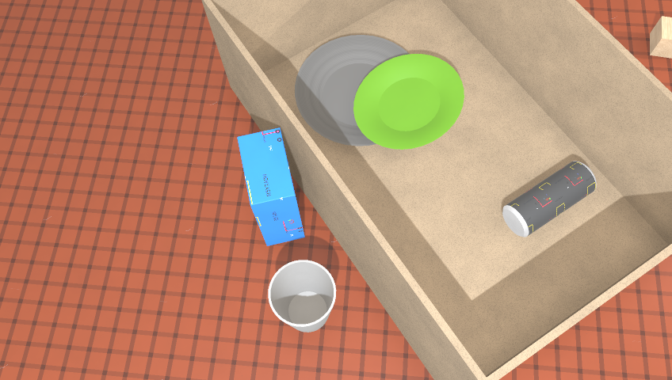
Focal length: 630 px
What's the distance from my viewpoint to the cup near (302, 294)? Round it. Say it as you would aloud.
Answer: Eighty-eight centimetres
So is the can near (549, 199) further from the camera than 210 centimetres, would you say? (yes/no)
Answer: No
How far does the box near (270, 186) sit from the can near (549, 199)? Round it. Say it as you would aloud.
Answer: Thirty-nine centimetres
